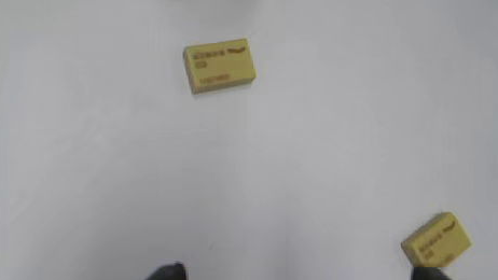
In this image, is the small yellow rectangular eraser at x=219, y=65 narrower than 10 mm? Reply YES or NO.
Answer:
NO
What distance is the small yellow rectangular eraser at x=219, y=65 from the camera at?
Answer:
About 252 mm.
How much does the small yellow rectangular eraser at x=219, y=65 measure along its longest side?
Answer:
Somewhere around 31 mm.
